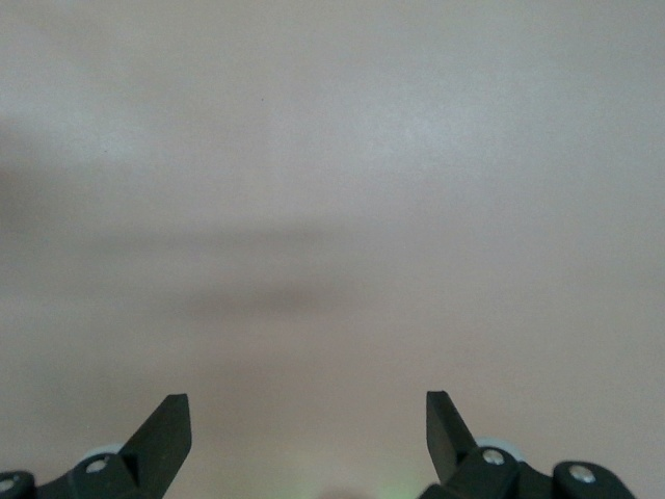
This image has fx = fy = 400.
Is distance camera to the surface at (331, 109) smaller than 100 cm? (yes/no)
Yes.
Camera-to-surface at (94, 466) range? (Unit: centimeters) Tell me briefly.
Looks like 10.8 cm.
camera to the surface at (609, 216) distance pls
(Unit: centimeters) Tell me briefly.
Looks like 58.5 cm.
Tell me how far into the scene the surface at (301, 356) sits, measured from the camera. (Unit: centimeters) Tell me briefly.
About 65.3 cm.
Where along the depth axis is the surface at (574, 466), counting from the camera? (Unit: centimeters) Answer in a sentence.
It's about 9.8 cm away.
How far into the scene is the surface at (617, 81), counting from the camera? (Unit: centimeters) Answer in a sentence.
Its depth is about 54.7 cm.
